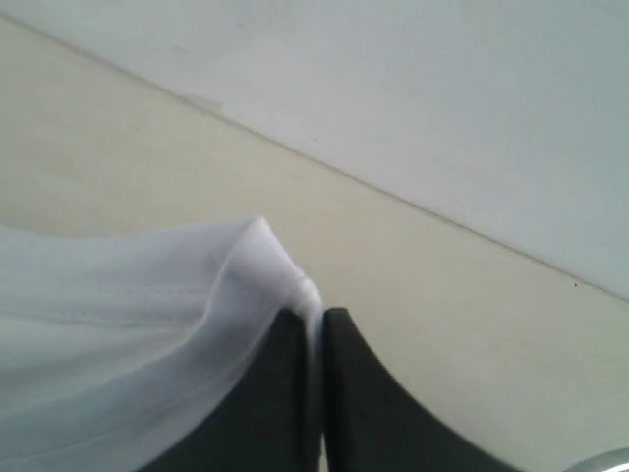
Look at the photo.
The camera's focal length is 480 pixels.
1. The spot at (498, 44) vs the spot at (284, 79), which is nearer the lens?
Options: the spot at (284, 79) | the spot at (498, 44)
the spot at (498, 44)
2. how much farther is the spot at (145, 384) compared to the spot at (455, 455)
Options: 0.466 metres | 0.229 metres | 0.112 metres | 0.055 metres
0.112 metres
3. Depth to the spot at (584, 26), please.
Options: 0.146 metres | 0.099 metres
0.146 metres
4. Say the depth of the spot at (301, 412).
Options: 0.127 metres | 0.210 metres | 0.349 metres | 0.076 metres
0.076 metres
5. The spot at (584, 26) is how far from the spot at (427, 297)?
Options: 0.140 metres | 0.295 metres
0.140 metres
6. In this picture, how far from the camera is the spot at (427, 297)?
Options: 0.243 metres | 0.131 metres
0.243 metres
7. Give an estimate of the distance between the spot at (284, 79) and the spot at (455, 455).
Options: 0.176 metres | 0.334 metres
0.176 metres
